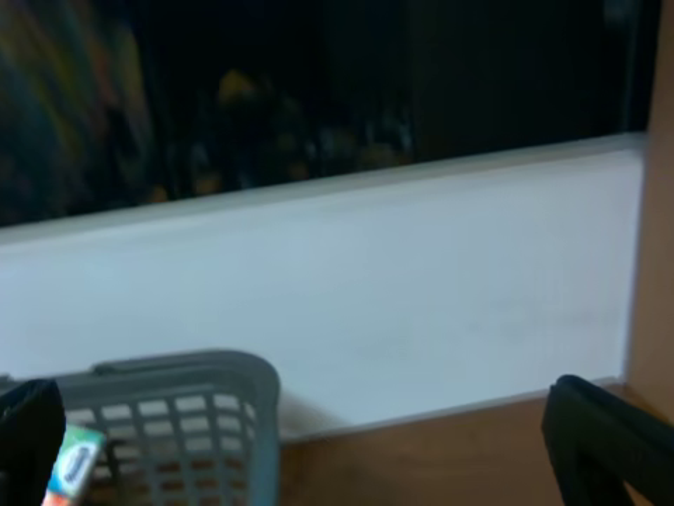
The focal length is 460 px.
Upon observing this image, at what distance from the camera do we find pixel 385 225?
2.035 ft

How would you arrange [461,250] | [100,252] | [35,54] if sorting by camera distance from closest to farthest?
[35,54] → [100,252] → [461,250]

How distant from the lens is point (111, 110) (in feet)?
1.677

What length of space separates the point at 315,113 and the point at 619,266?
50.8 centimetres

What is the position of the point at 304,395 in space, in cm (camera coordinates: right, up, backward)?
(-5.1, -21.4, -68.3)

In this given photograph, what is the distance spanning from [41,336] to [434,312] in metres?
0.548

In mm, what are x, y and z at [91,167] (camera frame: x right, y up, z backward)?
(-296, 102, -527)

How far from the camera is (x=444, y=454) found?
0.652 m

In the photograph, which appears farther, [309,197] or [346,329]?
[346,329]

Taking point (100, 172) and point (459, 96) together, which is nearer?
point (100, 172)

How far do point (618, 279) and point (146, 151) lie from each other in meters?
0.694

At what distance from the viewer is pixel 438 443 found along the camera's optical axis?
673mm

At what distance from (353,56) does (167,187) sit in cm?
27.5

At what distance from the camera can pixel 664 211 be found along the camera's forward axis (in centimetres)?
64.0

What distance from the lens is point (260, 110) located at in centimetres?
54.1

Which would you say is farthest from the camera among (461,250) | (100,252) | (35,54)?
(461,250)

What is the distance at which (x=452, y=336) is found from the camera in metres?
0.693

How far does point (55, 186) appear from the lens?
0.526 meters

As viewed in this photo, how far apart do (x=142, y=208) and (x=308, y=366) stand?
0.320 meters

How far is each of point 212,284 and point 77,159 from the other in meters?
0.226

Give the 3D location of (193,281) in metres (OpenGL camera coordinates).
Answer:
(-0.193, -0.039, -0.598)

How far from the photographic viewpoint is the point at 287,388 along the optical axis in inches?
26.56
